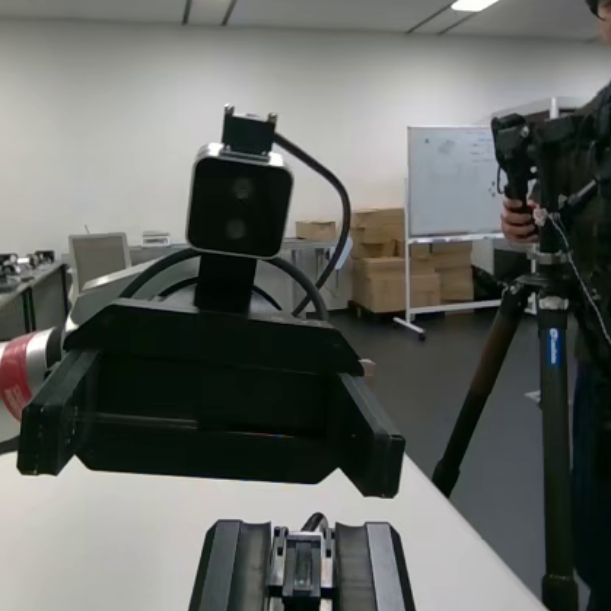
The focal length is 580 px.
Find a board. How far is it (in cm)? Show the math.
Pixel: (448, 180)
Edges: (454, 127), (454, 232)
Size in the image = 232 - 127 = 105 px
Physical size ≈ 90.1 cm
Depth = focal length * physical size / size in the image = 580 * 90.1 / 105 = 497.7 cm
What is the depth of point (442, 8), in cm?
519.2
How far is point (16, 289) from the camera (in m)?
3.365
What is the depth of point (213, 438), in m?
0.221
